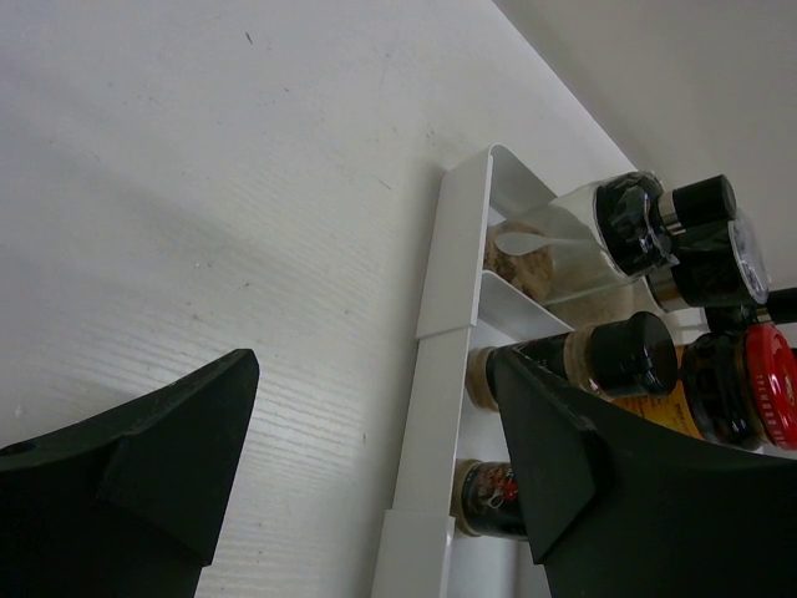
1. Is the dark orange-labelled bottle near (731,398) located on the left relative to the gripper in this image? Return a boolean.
false
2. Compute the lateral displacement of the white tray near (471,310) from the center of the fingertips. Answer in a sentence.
That's 4.7 cm right.
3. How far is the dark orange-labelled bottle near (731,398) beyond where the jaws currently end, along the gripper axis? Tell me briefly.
Roughly 3.5 cm ahead of the tips.
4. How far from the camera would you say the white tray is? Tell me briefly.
Roughly 24.8 cm from the viewpoint.
